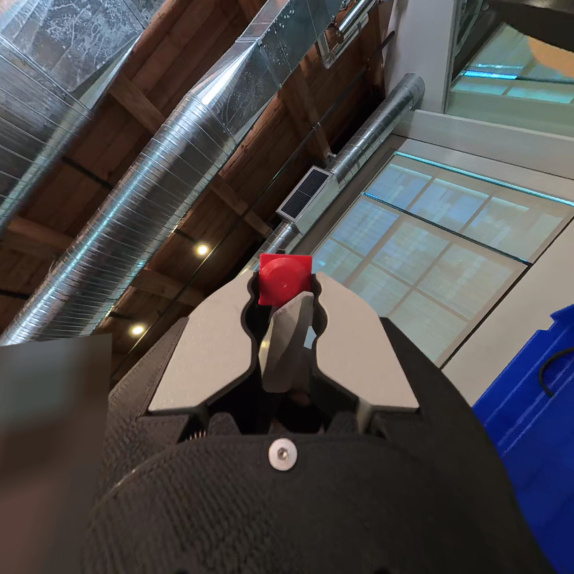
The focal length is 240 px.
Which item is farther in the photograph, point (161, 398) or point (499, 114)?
point (499, 114)

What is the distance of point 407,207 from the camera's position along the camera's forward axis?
3.10 m

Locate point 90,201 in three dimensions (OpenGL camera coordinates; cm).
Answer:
(-165.7, 71.9, -203.0)

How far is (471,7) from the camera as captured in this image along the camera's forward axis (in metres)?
2.56

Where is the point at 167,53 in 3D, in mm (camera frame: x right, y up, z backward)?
(-910, 1776, -1831)

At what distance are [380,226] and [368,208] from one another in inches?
13.50

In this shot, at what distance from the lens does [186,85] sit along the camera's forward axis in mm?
2000

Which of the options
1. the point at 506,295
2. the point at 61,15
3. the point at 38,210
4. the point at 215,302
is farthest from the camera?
the point at 506,295

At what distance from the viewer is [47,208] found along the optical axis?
6.189 feet

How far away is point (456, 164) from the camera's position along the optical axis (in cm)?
293.7

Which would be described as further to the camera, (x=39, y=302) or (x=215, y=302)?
(x=39, y=302)

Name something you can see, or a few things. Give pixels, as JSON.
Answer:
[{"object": "blue bin", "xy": [528, 419]}]

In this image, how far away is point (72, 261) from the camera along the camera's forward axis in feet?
5.33

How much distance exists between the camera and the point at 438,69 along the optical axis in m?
2.49

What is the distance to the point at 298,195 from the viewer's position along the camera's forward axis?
8.858 ft

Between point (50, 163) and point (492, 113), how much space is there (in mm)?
3999

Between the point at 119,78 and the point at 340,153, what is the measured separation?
6.929ft

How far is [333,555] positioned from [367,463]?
0.01 m
